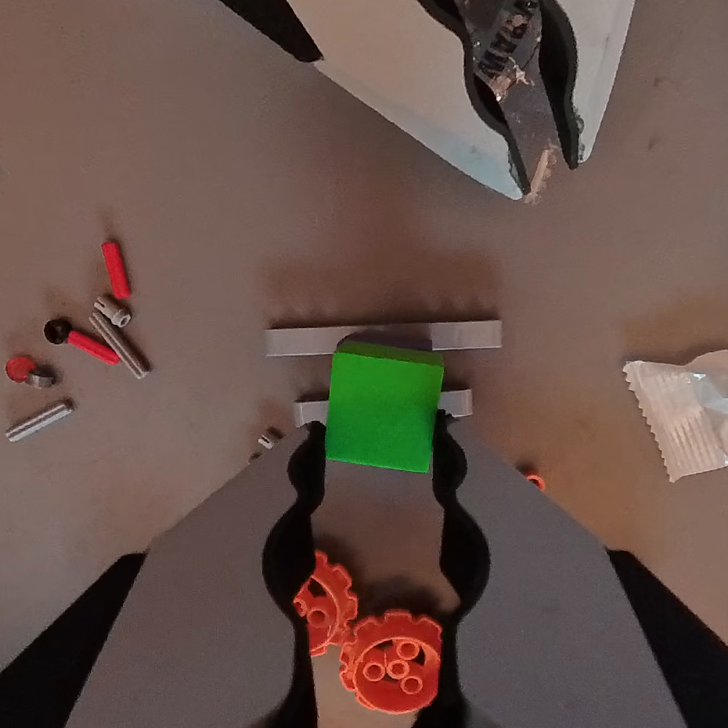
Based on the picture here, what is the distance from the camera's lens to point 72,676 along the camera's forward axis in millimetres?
68

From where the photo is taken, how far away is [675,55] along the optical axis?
0.612ft

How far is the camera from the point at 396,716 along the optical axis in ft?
0.688

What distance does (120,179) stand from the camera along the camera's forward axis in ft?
0.664

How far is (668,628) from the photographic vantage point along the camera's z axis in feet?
0.246

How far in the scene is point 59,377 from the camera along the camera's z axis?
20.9 cm

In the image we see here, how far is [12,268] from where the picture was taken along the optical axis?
0.680 feet
